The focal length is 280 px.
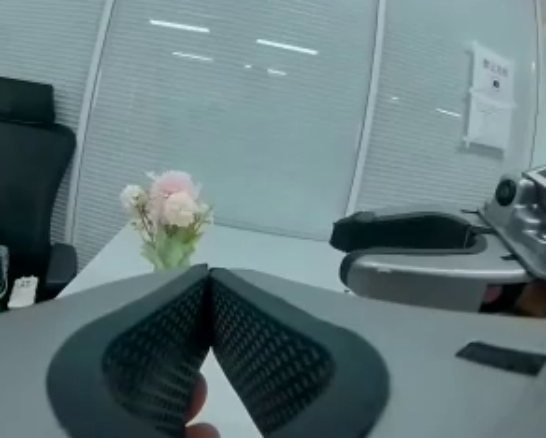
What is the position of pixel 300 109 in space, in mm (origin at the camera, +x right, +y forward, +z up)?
(113, 1024, 406)

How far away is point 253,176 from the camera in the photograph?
42.41 inches

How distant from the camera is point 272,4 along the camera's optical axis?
87.0 centimetres

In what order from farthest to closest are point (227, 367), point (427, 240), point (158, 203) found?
1. point (158, 203)
2. point (427, 240)
3. point (227, 367)

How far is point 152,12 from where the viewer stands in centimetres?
79.7

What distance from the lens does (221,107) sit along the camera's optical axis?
3.182 ft

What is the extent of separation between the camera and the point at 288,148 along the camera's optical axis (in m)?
1.066

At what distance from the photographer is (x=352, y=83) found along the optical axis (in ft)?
3.374

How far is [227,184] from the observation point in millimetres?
1070

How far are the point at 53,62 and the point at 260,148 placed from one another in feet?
3.058

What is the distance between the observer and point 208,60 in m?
0.902

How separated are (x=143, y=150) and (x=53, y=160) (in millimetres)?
361

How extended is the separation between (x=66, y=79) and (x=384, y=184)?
1.391 meters

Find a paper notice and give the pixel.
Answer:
(481, 103)

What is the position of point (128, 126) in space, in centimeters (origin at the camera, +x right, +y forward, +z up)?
(-54.5, 93.2, 32.7)

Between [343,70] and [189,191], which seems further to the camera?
[343,70]

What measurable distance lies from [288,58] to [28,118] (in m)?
1.053

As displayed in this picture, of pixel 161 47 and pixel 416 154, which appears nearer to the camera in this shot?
pixel 161 47
